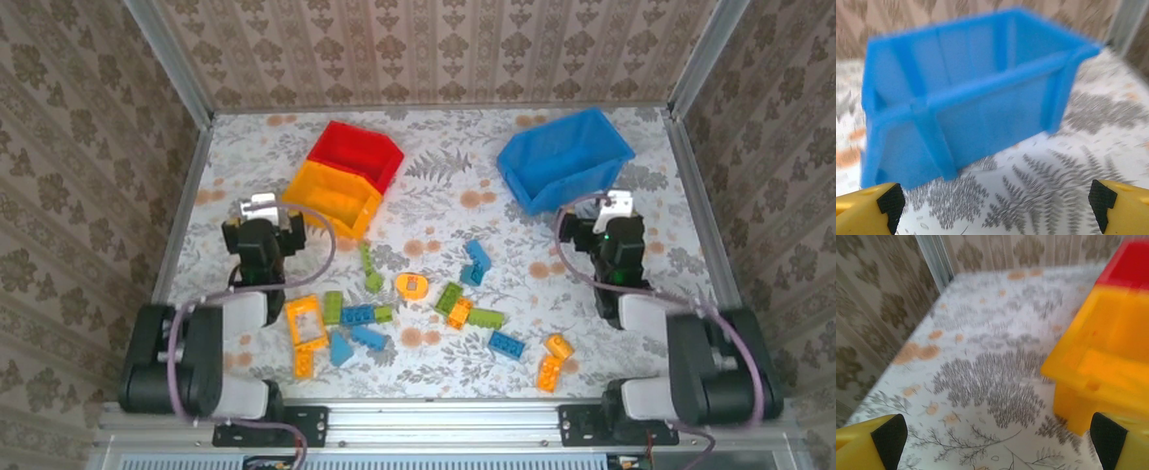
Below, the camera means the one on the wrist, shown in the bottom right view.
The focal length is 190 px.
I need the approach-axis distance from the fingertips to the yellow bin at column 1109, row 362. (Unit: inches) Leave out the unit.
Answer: 4.7
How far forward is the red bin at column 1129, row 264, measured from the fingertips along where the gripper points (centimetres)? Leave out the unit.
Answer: 19.5
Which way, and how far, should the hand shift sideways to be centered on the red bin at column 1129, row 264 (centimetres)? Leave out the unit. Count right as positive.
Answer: 16.9
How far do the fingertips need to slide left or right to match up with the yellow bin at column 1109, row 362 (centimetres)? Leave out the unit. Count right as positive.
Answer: 13.0
